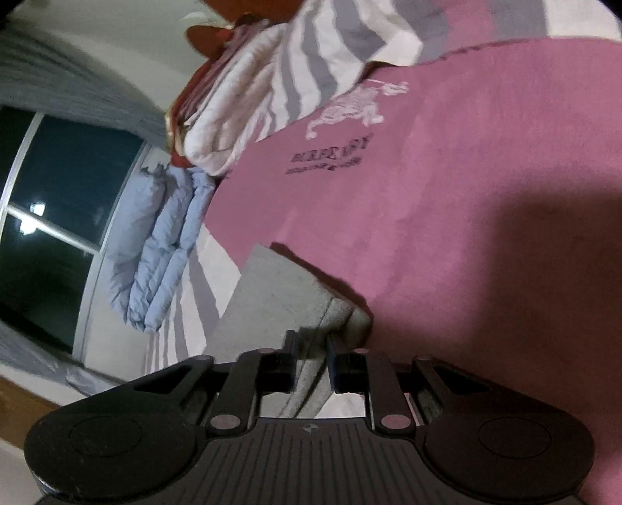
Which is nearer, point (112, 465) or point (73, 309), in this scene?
point (112, 465)

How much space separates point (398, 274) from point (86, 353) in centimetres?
203.2

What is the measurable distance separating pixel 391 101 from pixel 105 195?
1750 mm

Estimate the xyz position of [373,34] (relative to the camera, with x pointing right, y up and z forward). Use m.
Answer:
(0.064, 0.247, 0.225)

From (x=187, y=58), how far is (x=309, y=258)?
5.291 feet

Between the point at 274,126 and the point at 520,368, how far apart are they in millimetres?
537

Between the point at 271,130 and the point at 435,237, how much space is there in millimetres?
476

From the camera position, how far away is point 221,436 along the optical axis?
0.053m

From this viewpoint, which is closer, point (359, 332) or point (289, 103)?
point (359, 332)

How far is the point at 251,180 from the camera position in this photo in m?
0.477

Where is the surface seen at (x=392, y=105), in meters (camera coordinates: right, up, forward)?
(0.065, 0.133, 0.203)

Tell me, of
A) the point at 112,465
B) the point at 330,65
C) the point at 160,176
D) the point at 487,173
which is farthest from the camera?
the point at 160,176

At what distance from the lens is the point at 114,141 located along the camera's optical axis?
1306mm

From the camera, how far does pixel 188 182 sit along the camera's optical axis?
75.2 centimetres

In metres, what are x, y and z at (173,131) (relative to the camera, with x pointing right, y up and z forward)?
(-0.376, 0.375, 0.658)

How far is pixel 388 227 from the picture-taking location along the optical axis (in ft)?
0.531

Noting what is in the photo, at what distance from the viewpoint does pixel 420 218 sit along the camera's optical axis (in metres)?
0.144

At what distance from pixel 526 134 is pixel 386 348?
126 mm

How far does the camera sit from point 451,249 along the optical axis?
0.400 feet

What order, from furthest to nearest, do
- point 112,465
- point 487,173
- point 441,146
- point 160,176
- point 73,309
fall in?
point 73,309
point 160,176
point 441,146
point 487,173
point 112,465

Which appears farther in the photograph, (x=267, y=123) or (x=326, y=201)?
(x=267, y=123)

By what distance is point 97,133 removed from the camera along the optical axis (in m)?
1.238

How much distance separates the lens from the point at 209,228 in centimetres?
62.0
